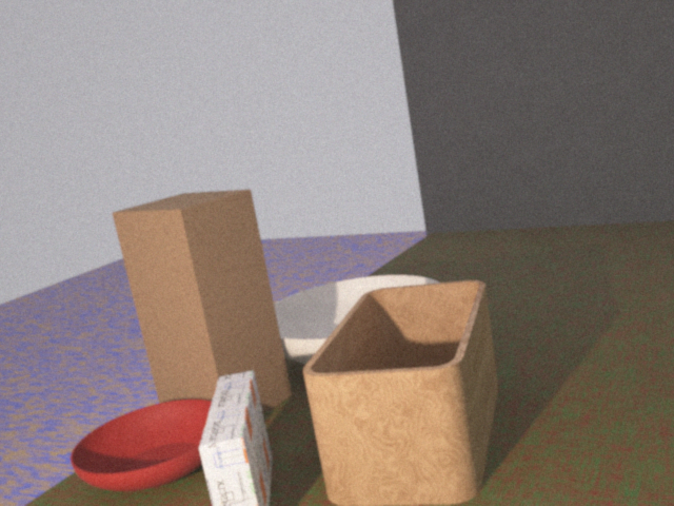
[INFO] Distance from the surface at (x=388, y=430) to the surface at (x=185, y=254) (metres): 0.257
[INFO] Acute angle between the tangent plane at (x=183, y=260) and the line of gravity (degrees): 0
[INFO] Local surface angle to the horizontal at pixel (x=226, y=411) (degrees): 0
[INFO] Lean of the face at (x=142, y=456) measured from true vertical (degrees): 88
